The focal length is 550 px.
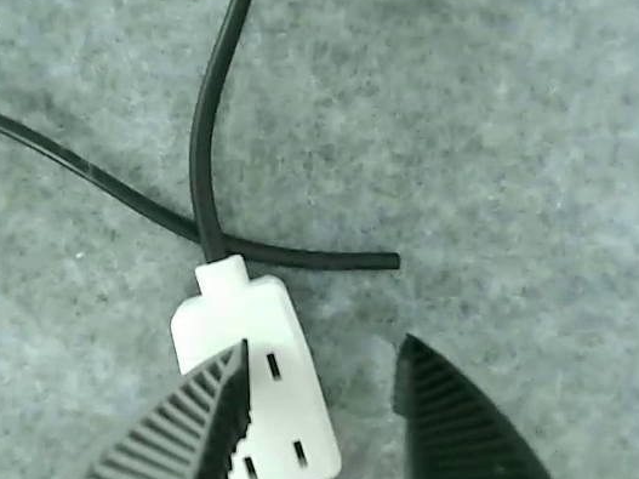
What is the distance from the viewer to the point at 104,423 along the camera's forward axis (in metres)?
0.137

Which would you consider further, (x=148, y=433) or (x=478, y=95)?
(x=478, y=95)

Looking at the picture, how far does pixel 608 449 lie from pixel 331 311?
9.2 centimetres

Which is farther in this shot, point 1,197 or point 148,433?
point 1,197

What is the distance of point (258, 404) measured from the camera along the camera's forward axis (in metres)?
0.122

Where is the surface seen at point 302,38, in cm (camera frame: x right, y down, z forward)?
(-0.4, -4.8, 13.4)

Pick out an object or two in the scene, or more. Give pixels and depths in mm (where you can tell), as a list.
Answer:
- desk (545, 113): 145 mm
- white outlet socket (260, 392): 122 mm
- black cable (61, 163)

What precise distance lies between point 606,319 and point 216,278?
108 mm

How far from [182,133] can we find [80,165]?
0.025 metres

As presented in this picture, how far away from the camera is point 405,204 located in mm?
142

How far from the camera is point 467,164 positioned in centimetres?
14.3

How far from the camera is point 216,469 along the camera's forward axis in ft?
0.305

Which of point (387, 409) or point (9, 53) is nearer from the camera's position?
point (9, 53)

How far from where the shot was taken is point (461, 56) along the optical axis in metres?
0.140

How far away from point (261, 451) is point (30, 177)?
0.083 meters

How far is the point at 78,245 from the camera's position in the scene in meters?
0.131

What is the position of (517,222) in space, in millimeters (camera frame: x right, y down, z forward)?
(52, -4, 147)

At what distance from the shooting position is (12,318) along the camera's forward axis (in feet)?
0.429
